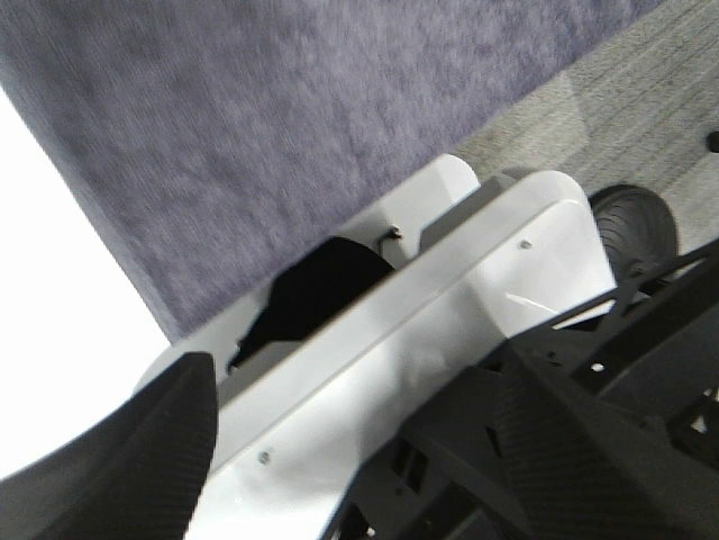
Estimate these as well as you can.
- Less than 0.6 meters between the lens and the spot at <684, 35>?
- Nope.
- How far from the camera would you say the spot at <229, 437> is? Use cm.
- 45.1 centimeters.
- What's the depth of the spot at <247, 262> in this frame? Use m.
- 0.209 meters.
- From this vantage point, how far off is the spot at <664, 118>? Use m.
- 1.305 meters.
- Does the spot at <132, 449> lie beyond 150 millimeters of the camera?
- Nope.
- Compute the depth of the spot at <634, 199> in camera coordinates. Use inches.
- 50.5 inches.
